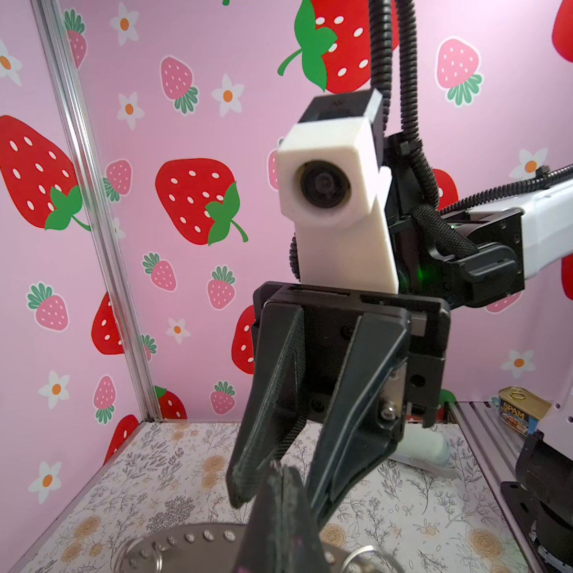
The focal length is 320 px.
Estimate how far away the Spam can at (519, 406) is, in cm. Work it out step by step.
True size ≈ 7.1 cm
Edges: (509, 425), (528, 391)
Size in pixels = √((528 − 509)² + (425 − 391)²) = 39 px
Depth = focal length × true size ÷ size in pixels = 320 × 7.1 ÷ 39 = 58.3 cm
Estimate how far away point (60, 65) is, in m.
0.637
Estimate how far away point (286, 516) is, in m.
0.074
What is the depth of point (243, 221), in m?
0.667
